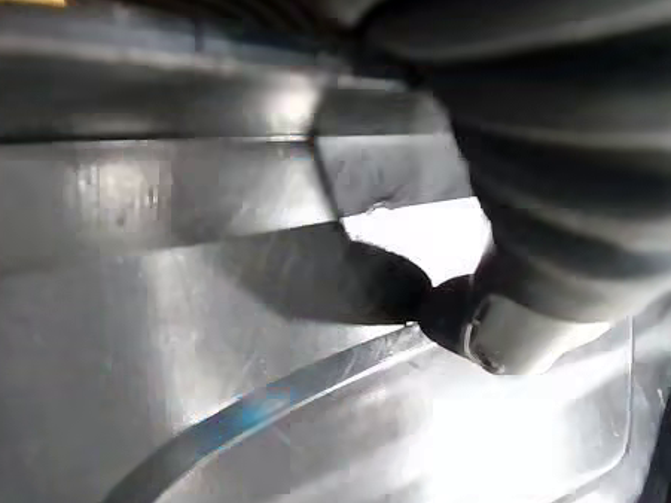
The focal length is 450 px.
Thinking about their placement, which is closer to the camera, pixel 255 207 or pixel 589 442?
pixel 255 207

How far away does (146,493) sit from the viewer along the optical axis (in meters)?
0.07

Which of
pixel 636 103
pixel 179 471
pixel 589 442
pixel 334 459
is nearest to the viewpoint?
pixel 636 103

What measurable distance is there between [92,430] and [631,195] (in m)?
0.08

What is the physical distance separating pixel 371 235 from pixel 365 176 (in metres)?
0.01

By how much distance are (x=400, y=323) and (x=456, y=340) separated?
13mm

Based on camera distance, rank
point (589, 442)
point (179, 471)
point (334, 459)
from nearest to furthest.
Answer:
point (179, 471)
point (334, 459)
point (589, 442)

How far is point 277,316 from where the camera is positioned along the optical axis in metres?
0.08

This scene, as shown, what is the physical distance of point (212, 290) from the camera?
0.07 m

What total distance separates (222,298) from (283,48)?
3.7 cm

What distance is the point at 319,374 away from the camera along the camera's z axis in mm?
87

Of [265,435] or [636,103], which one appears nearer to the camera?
[636,103]

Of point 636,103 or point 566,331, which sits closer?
point 636,103

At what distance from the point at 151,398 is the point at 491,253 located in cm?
6.1

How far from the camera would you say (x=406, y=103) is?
0.07 meters

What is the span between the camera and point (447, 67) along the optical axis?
55 millimetres

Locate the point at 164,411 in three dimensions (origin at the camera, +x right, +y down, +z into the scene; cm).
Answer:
(-2.7, 2.5, 6.8)

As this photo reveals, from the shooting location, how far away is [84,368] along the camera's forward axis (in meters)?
0.06

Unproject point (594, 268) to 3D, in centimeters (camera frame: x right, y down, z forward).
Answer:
(3.6, 0.3, 6.6)

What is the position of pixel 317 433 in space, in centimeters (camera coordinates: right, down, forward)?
(-0.4, 3.8, 9.0)

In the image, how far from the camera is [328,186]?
74mm

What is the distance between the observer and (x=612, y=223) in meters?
0.06

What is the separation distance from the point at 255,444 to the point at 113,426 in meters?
0.03
